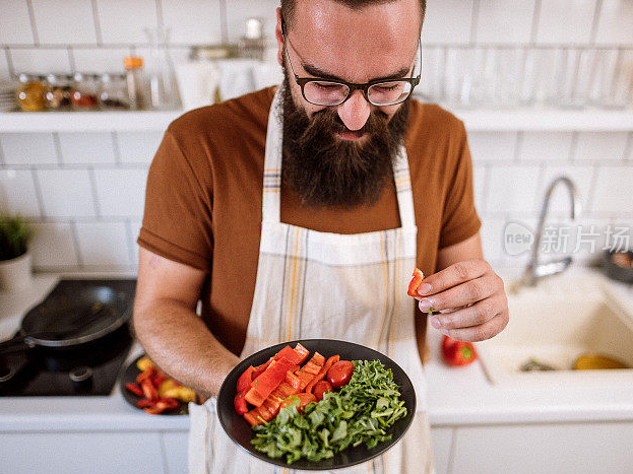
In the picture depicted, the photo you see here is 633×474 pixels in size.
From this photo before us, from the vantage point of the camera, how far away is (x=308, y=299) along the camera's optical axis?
1096 mm

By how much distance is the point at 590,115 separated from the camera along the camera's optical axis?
4.74 ft

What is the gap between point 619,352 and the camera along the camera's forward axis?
5.41 ft

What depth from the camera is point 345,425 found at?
0.74 m

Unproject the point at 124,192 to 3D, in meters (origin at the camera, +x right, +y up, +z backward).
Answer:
(-0.64, 0.15, -1.75)

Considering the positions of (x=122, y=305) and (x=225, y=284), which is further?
(x=122, y=305)

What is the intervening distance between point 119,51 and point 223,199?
800mm

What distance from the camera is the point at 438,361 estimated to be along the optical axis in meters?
1.45

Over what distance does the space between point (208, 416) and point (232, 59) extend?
0.98 m

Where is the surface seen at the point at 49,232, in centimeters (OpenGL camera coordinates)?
(-92, 1, -180)

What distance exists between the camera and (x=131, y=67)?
4.61 feet

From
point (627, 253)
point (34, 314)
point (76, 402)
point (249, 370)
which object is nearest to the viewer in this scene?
point (249, 370)

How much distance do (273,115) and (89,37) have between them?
794mm

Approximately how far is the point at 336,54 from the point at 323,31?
39 mm

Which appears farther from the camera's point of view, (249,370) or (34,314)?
(34,314)

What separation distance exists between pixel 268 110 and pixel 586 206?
1.27 meters

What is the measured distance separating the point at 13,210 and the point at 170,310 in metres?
1.03

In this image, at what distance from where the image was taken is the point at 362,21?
811 mm

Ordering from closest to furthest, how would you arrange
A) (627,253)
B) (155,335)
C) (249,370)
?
(249,370)
(155,335)
(627,253)

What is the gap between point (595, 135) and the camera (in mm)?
1716

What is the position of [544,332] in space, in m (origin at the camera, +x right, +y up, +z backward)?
(0.77, -0.32, -1.76)

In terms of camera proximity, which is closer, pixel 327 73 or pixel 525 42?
pixel 327 73

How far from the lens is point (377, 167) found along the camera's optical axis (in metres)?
1.07
